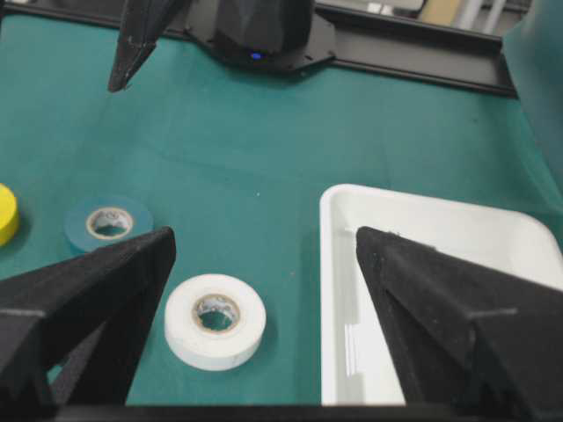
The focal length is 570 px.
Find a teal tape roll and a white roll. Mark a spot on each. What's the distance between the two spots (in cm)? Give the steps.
Teal tape roll: at (100, 221), depth ≈ 47.9 cm
White roll: at (209, 349), depth ≈ 40.1 cm
Gap across the image ≈ 13.5 cm
Depth gap = 47.9 − 40.1 = 7.8 cm
Straight-line distance = √(gap across the image² + depth gap²) = √(13.5² + 7.8²) = 15.6 cm
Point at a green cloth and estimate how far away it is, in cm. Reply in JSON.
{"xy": [231, 154], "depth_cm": 59.1}
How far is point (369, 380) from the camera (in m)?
0.426
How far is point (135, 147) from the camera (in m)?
0.570
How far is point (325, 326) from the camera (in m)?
0.407
